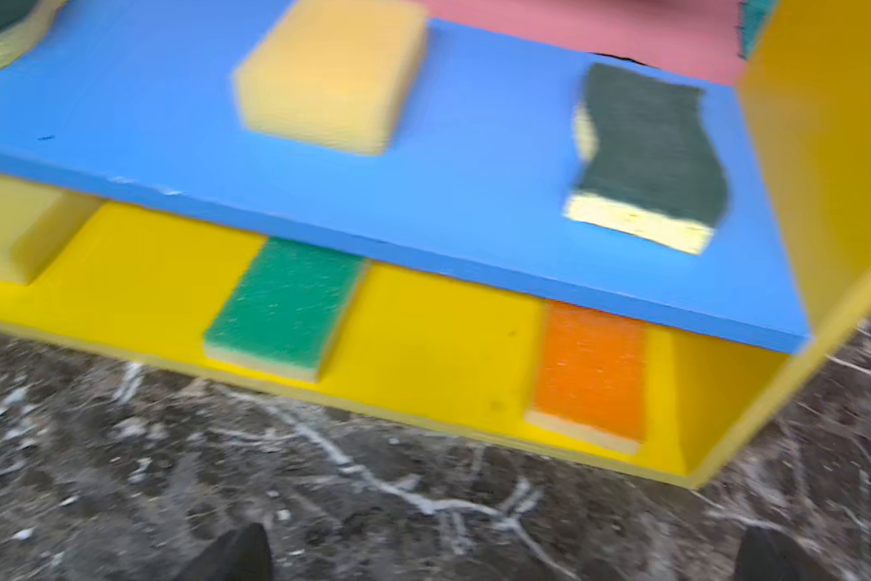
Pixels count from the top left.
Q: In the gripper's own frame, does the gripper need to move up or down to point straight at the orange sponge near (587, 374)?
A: down
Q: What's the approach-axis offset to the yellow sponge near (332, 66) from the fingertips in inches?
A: around 8.2 inches
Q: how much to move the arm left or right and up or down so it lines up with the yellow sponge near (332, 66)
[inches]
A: 3.0 inches left; 1.6 inches up
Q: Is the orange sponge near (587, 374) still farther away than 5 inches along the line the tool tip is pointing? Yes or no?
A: yes
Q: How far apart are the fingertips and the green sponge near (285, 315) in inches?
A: around 10.6 inches
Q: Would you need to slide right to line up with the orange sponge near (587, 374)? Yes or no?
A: yes
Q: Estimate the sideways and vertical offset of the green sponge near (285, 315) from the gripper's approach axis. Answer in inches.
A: 4.9 inches left; 3.8 inches down
